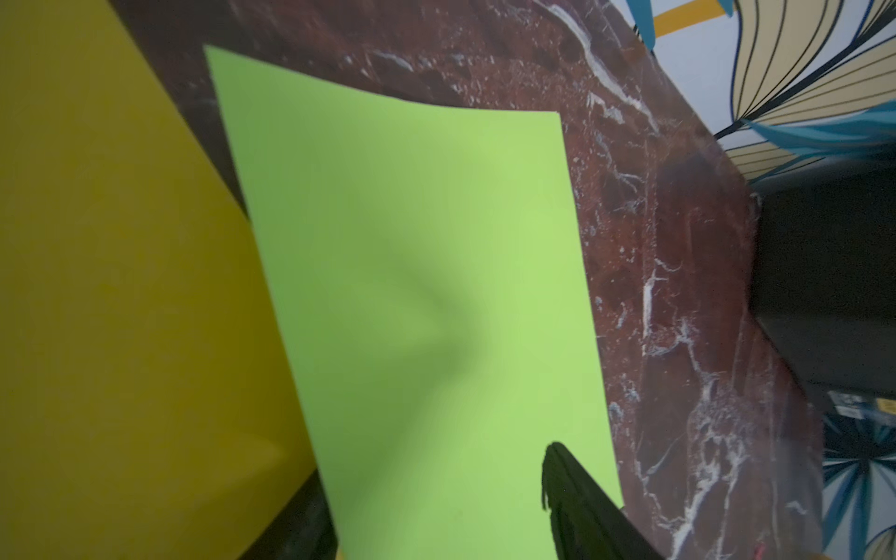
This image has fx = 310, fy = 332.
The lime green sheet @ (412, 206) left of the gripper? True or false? true
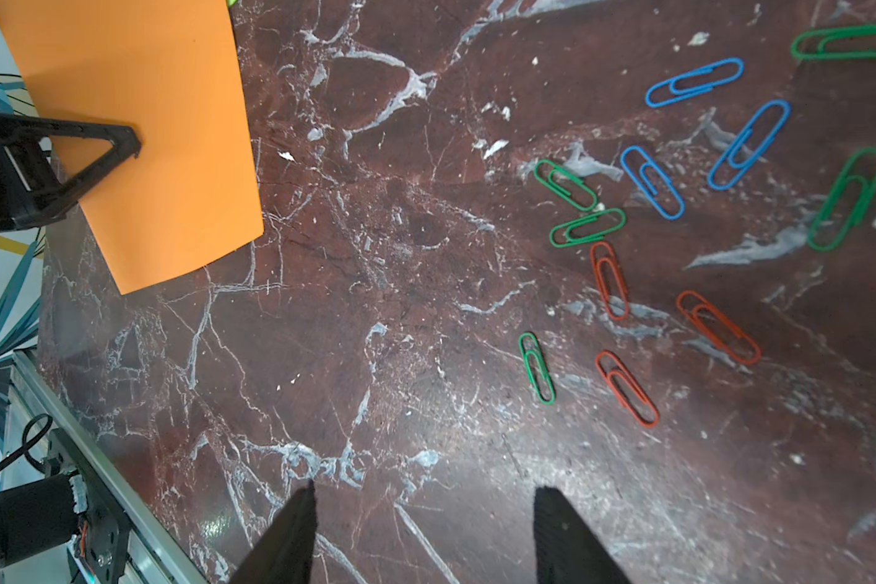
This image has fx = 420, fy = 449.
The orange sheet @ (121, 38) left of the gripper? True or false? true
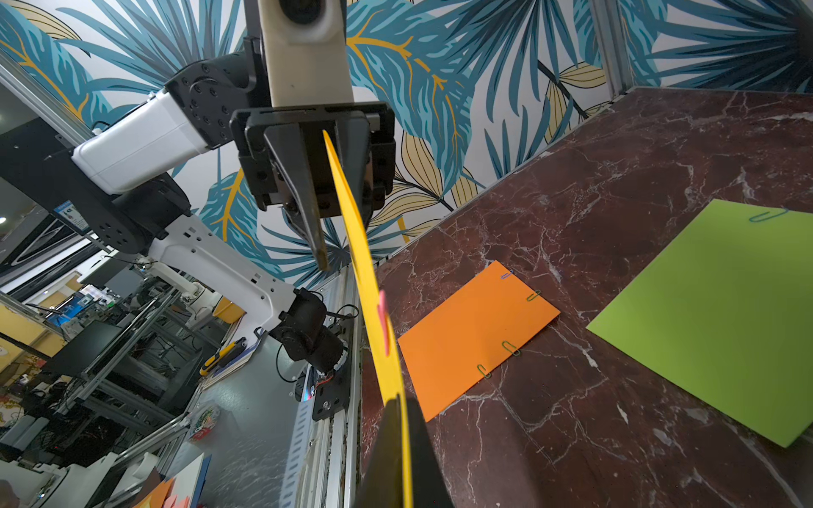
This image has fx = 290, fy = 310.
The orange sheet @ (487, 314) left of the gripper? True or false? false
